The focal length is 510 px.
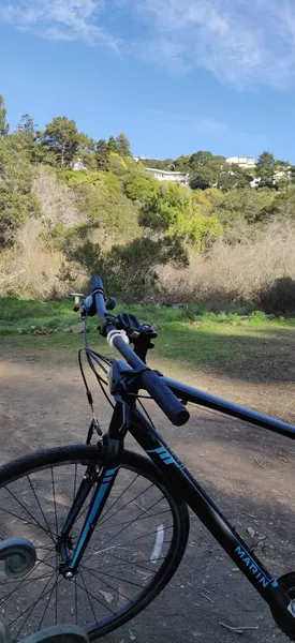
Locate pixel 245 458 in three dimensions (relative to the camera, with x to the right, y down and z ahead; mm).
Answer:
(647, 907, 3387)

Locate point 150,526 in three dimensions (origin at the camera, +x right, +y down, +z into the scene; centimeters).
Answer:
(2, 99, 247)

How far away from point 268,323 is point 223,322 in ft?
2.89

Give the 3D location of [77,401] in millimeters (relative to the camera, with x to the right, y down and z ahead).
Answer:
(-616, 706, 4508)

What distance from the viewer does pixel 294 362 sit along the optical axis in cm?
615

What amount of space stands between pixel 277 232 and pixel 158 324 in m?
8.02

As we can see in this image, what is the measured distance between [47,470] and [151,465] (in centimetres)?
34

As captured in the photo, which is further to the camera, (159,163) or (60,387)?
(159,163)

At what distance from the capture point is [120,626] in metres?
1.83

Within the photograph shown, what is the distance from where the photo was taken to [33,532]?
7.92 feet

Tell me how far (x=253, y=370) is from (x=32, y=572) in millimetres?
4215

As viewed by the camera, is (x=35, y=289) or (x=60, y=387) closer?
(x=60, y=387)

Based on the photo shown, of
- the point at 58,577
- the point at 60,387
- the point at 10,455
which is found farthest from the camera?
the point at 60,387

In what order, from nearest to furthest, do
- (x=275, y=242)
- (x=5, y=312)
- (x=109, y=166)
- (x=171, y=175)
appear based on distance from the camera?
(x=5, y=312)
(x=275, y=242)
(x=109, y=166)
(x=171, y=175)

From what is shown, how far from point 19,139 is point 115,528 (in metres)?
23.4

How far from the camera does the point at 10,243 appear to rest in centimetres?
1884

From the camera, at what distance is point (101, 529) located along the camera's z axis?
2395 mm

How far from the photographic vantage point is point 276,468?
10.7ft

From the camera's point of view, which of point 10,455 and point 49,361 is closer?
point 10,455

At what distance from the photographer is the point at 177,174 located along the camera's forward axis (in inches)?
2429

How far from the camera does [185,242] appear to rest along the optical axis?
48.6 ft

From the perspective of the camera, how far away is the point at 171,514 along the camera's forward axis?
1650 mm

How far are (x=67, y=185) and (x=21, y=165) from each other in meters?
7.85
